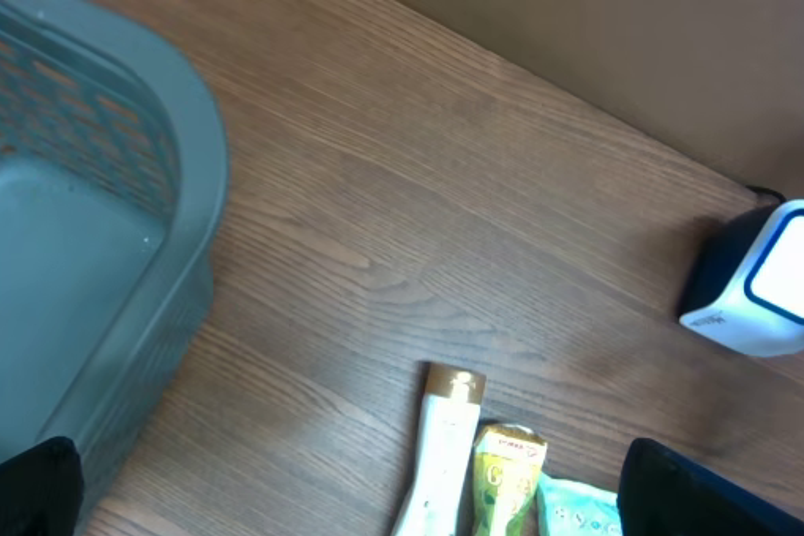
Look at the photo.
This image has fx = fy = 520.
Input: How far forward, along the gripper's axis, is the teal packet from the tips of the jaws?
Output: 9.2 inches along the approach axis.
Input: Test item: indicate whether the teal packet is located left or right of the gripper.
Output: Right, I think.
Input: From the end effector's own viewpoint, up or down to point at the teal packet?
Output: Nudge it down.
